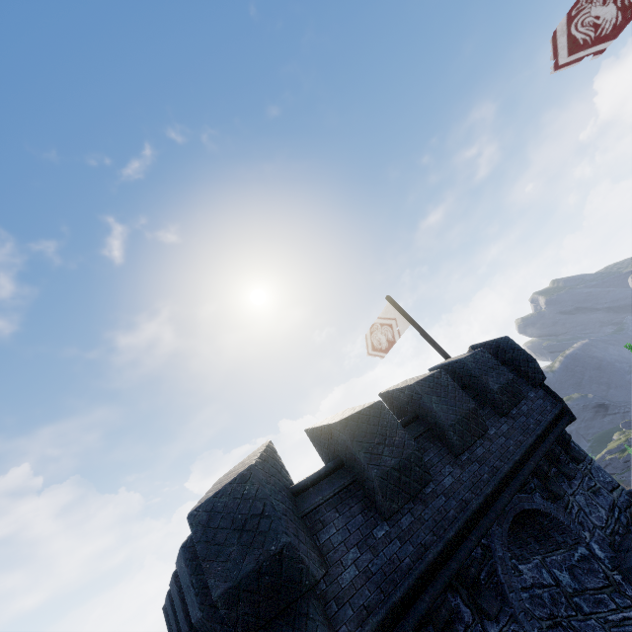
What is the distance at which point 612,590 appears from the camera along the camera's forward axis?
7023 mm

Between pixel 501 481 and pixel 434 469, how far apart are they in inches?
68.4

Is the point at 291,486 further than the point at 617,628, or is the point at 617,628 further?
the point at 617,628

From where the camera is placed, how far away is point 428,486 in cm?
643

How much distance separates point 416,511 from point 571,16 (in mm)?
11859

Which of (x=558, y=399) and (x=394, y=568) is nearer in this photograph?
(x=394, y=568)

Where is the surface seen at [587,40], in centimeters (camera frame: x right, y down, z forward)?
(639, -648, 745)

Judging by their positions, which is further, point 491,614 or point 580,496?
point 580,496

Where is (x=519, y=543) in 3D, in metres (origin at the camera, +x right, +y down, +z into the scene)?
(5.41, 6.04, 8.39)

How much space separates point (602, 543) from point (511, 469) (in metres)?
2.54

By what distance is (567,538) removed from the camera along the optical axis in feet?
24.7

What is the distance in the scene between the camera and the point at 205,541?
4742 mm

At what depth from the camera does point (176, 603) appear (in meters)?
7.98

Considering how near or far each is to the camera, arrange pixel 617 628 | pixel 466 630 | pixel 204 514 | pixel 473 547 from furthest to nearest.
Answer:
pixel 617 628 → pixel 473 547 → pixel 466 630 → pixel 204 514

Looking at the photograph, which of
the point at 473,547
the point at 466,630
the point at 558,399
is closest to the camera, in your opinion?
the point at 466,630

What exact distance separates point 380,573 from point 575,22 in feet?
41.2

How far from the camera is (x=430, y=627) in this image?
5.14 meters

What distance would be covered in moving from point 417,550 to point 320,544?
5.85 feet

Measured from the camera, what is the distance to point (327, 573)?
4.77 m

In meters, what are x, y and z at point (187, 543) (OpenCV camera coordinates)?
(-2.56, 4.52, 6.28)

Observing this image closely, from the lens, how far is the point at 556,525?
7.60 m

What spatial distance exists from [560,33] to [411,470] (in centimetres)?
1092

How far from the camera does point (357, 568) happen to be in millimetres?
4957
